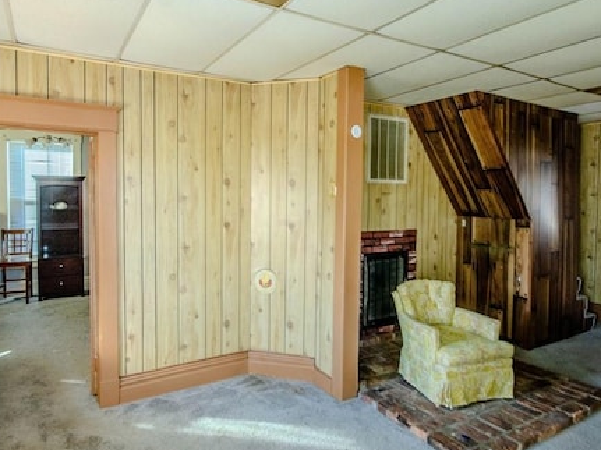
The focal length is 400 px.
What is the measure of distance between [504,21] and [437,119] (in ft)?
6.49

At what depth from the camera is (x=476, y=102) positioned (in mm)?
3738

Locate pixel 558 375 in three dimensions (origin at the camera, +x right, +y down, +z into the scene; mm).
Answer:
(2175, 1274, 3664)

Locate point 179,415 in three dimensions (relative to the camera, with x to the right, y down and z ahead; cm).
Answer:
(-87, 135, 281)

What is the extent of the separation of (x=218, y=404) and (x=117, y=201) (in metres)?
1.68

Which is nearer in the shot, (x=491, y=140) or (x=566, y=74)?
(x=566, y=74)

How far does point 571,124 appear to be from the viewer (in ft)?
15.5

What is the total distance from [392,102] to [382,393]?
8.91 feet

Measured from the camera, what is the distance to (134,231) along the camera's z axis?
290 cm

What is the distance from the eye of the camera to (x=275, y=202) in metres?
3.40

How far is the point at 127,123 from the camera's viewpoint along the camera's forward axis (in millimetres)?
2809

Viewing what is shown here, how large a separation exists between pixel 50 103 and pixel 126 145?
21.5 inches

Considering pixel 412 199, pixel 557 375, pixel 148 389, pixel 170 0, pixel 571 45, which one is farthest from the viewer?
pixel 412 199

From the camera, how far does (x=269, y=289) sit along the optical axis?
3.48 m

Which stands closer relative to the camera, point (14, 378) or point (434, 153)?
point (14, 378)

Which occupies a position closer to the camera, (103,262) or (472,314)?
(103,262)

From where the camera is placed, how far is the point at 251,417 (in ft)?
9.30

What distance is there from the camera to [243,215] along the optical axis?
11.2 ft

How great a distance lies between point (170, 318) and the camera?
10.3 ft

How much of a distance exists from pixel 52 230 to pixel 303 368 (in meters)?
4.27

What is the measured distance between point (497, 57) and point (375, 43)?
91 centimetres

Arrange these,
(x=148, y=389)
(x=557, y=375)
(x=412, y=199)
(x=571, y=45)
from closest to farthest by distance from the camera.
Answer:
(x=571, y=45) → (x=148, y=389) → (x=557, y=375) → (x=412, y=199)

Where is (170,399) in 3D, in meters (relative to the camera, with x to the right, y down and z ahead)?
(-1.00, 1.33, 3.03)
